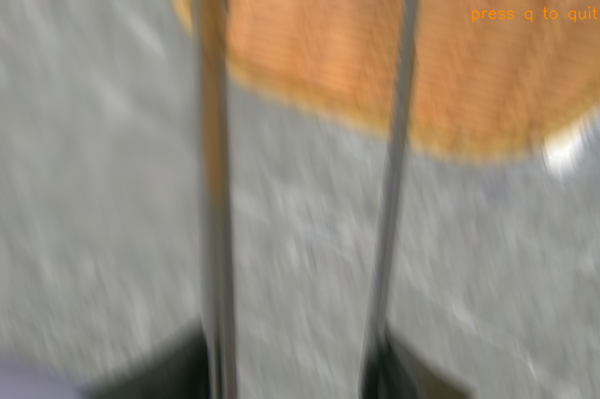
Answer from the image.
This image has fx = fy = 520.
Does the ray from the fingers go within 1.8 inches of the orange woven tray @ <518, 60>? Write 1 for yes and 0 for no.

0

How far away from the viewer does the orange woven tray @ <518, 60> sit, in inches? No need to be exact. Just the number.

8

